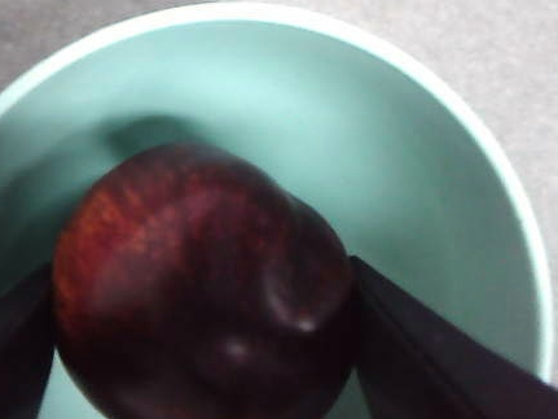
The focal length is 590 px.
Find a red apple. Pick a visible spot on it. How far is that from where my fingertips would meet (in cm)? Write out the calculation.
Where the fingertips would meet: pixel (210, 277), depth ≈ 12.3 cm
Red apple: pixel (205, 313), depth ≈ 9.1 cm
Forward = object depth - fingertip depth = 9.1 - 12.3 = -3.2 cm
Right of the fingertips ≈ -0.1 cm
Down from the fingertips ≈ -0.2 cm
Total distance = √(forward² + right² + down²) = √((-3.2)² + (-0.1)² + (-0.2)²) = 3.2 cm
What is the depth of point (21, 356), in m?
0.10
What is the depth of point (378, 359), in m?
0.10
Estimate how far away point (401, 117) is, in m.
0.13
